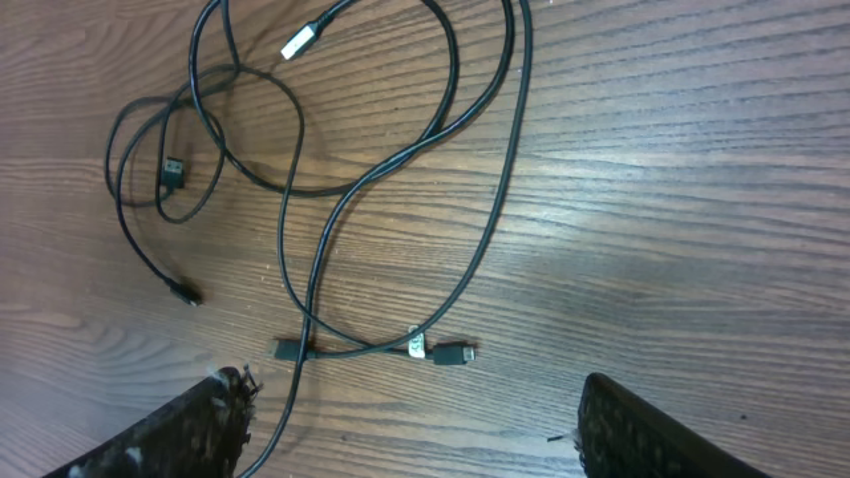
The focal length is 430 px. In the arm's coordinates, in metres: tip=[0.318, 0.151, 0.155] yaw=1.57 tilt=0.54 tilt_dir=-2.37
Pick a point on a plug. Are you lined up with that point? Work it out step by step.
Plug: at (449, 353)
Spot straight below the gripper: (534, 283)
Gap right in the picture ≈ -0.049 m
Gap up in the picture ≈ -0.046 m
Picture right, in the arm's axes = (cos(yaw), sin(yaw)) = (cos(1.57), sin(1.57)) = (0.001, 1.000)
Picture up, in the arm's axes = (-sin(yaw), cos(yaw)) = (-1.000, 0.001)
Move = gap right · picture right + gap up · picture up = -0.049 · (0.001, 1.000) + (-0.046) · (-1.000, 0.001) = (0.046, -0.049) m
Goal = tip + move = (0.318, 0.151) + (0.046, -0.049) = (0.364, 0.102) m
Length of the move = √(0.046² + (-0.049)²) = 0.067 m
Lined up (within 0.02 m)? 0.067 ≥ 0.02, so no
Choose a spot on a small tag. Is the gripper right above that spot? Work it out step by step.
Small tag: at (417, 343)
Spot straight below the gripper: (534, 283)
Gap right in the picture ≈ -0.072 m
Gap up in the picture ≈ -0.043 m
Picture right, in the arm's axes = (cos(yaw), sin(yaw)) = (cos(1.57), sin(1.57)) = (0.001, 1.000)
Picture up, in the arm's axes = (-sin(yaw), cos(yaw)) = (-1.000, 0.001)
Move = gap right · picture right + gap up · picture up = -0.072 · (0.001, 1.000) + (-0.043) · (-1.000, 0.001) = (0.043, -0.072) m
Goal = tip + move = (0.318, 0.151) + (0.043, -0.072) = (0.361, 0.079) m
Length of the move = √(0.043² + (-0.072)²) = 0.084 m
Lined up (within 0.02 m)? 0.084 ≥ 0.02, so no
